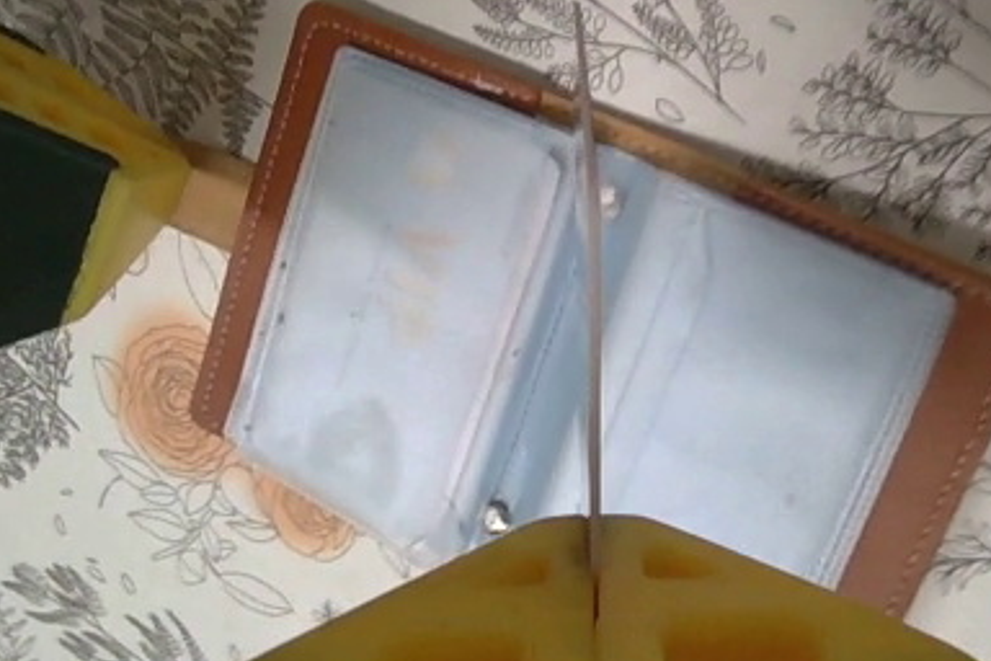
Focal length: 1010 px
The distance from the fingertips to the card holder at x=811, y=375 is 10.2 centimeters.
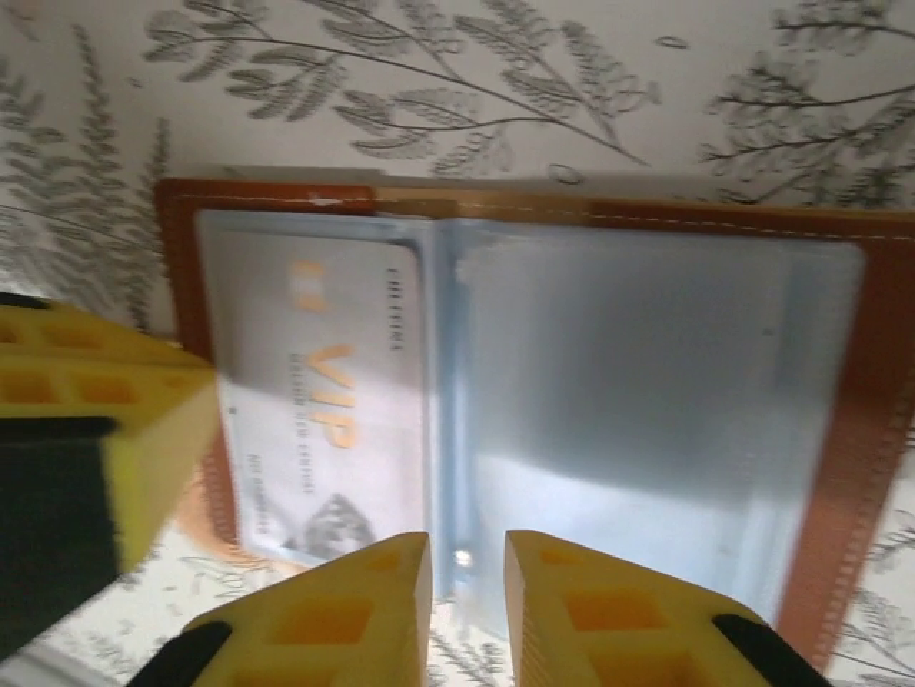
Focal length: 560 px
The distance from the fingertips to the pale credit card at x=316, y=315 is 6.3 centimeters.
